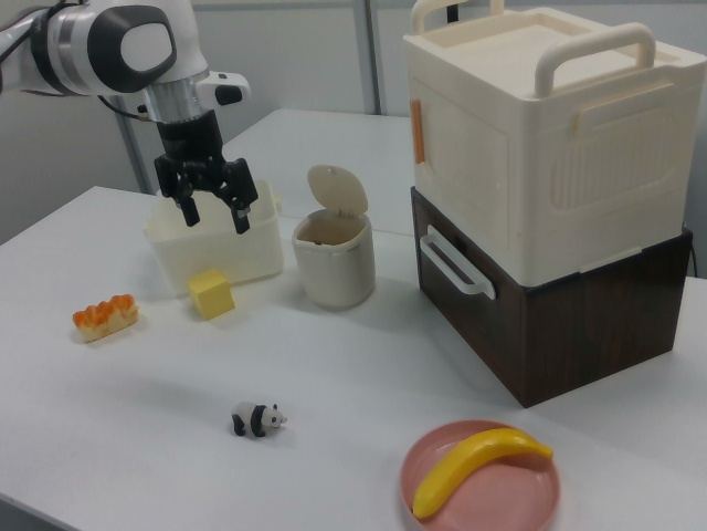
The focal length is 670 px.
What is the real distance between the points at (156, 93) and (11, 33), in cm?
16.0
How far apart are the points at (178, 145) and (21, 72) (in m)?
0.188
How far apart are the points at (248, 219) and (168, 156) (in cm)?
13.0
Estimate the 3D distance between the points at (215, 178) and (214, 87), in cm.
11.8
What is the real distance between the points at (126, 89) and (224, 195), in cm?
19.5
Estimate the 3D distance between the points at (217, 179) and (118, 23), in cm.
23.6
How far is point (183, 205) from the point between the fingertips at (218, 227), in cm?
5.6
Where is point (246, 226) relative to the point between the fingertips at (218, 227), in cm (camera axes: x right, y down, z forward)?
4.6, 0.0, -3.5
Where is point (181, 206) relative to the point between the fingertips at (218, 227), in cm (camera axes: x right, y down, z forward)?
-5.0, -2.9, -0.2
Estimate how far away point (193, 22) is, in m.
0.793
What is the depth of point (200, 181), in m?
0.875
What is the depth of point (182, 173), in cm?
88.4
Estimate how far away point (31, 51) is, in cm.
72.5
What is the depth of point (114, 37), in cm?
68.8
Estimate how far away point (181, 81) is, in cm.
79.2
